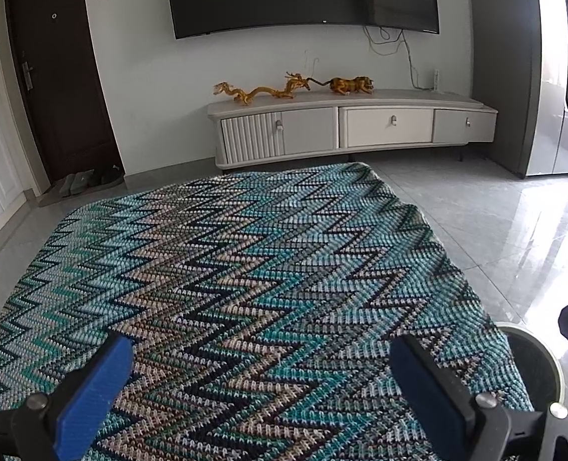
* **the point at (440, 126) distance to camera (feet):** 5.3
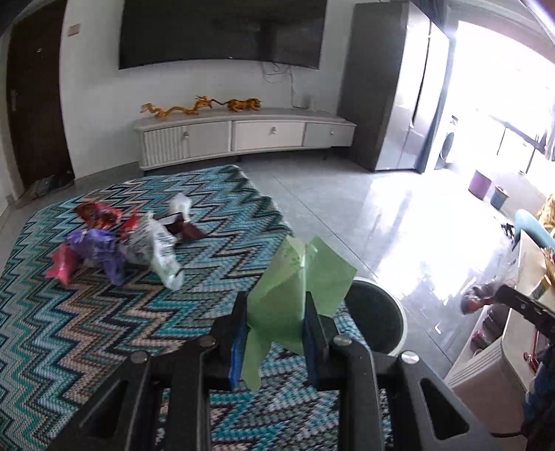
* **the point at (387, 244) distance to camera (feet):** 3.8
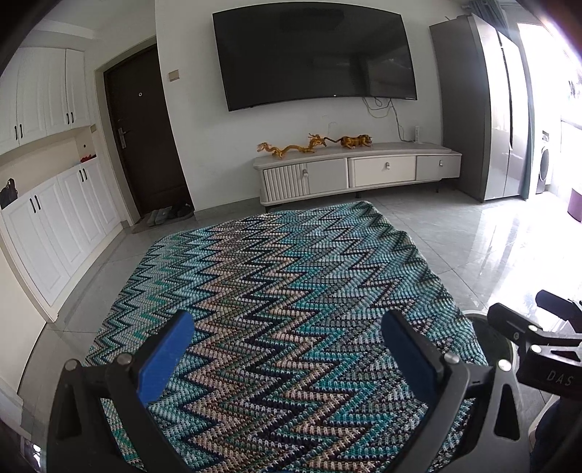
* **the point at (184, 116) distance to camera (feet):** 4.5
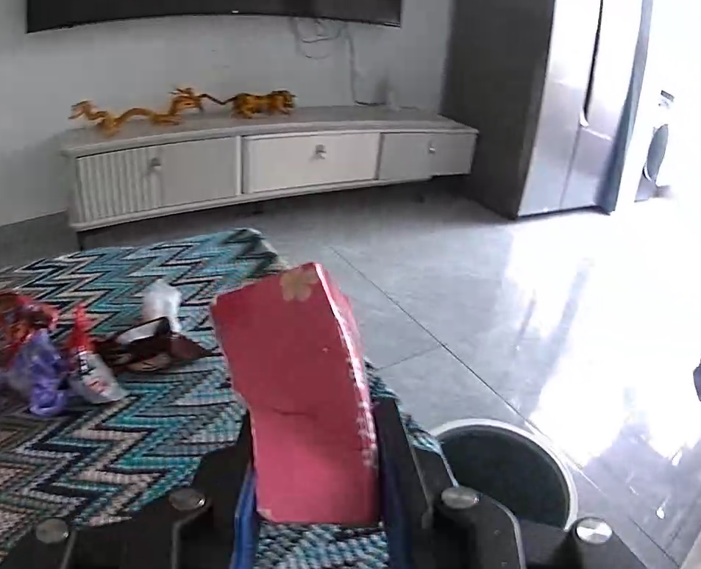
* **the point at (198, 48) distance to camera (feet):** 4.9
